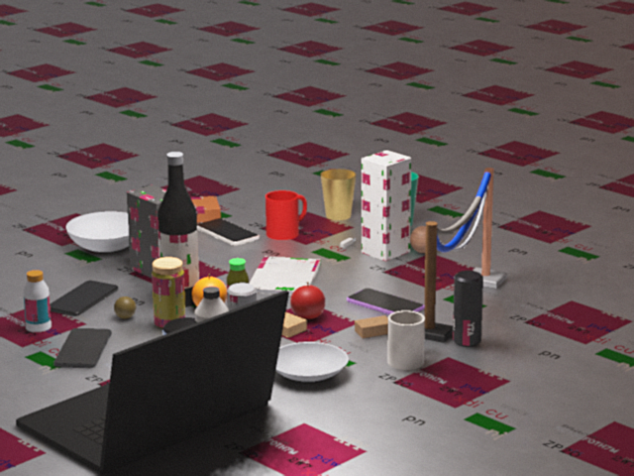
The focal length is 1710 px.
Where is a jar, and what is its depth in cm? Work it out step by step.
Pixel: (167, 291)
Endpoints: (167, 258), (169, 320)
Size in the image = sqrt((169 - 167)^2 + (320 - 258)^2) = 62 px
Physical size ≈ 11.8 cm
Depth = focal length * physical size / size in the image = 1710 * 11.8 / 62 = 325.5 cm
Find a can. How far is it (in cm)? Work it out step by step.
Pixel: (468, 308)
Endpoints: (467, 346), (468, 271)
Size in the image = sqrt((468 - 467)^2 + (346 - 271)^2) = 75 px
Physical size ≈ 14.0 cm
Depth = focal length * physical size / size in the image = 1710 * 14.0 / 75 = 319.2 cm
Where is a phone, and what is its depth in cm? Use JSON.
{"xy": [383, 301], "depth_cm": 333.2}
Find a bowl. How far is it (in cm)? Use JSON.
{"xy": [100, 231], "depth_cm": 369.5}
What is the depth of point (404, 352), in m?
3.049
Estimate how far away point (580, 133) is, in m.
4.380
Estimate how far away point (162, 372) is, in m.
2.686
